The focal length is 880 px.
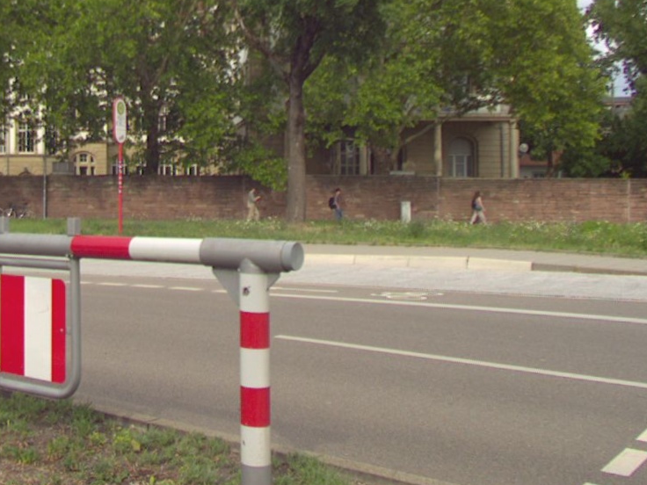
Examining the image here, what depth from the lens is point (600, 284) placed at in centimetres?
1273

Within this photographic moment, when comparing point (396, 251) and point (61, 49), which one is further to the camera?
point (61, 49)

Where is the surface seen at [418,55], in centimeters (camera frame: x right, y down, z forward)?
(390, -776, 3877)

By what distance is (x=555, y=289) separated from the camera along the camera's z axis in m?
12.3

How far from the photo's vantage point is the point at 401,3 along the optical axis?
909 inches

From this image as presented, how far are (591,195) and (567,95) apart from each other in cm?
672

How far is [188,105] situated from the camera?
125 feet

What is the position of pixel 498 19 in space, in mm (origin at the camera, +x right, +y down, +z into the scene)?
(7014, -8989, 38115)

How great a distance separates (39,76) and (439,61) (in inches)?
713

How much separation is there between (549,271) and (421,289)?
10.4ft

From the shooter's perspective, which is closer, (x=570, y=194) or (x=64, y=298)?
(x=64, y=298)

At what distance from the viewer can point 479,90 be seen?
4945cm

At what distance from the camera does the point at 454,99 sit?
47.0 meters

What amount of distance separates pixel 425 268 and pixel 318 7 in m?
9.18

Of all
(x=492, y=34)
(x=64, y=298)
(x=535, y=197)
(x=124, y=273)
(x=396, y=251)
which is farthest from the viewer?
(x=535, y=197)

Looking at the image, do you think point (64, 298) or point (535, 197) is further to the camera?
point (535, 197)

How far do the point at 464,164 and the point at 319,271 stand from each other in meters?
44.2

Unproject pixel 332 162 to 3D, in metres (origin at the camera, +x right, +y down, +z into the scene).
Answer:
(0.44, -4.77, 54.74)

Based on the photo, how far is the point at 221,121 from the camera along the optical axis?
3877 centimetres

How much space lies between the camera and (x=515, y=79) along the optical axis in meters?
43.4

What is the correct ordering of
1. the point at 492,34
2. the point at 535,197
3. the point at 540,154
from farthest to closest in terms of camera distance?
the point at 540,154 > the point at 535,197 > the point at 492,34

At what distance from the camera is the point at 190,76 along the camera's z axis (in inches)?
1644

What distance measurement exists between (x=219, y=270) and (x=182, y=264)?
185 cm
